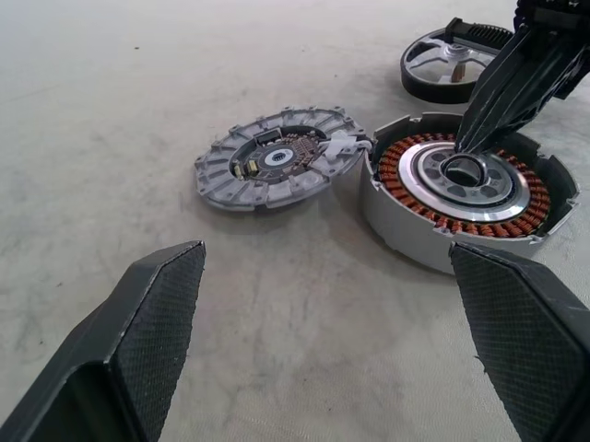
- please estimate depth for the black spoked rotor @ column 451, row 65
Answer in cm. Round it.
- Approx. 25 cm.
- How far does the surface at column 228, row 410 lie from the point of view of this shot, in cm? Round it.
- Approx. 12 cm.
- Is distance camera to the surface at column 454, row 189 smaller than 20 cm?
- Yes.
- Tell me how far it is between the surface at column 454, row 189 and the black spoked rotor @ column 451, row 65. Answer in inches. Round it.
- Approx. 5 in.
